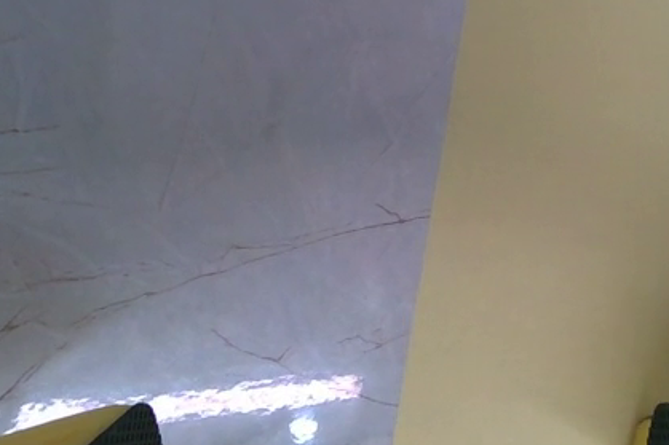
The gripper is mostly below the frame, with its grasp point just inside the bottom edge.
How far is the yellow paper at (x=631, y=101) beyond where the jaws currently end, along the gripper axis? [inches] That'd be 3.4 in.
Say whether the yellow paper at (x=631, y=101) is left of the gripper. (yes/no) No.
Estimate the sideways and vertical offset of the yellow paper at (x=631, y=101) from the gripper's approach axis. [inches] Go 2.3 in to the right and 1.0 in up.
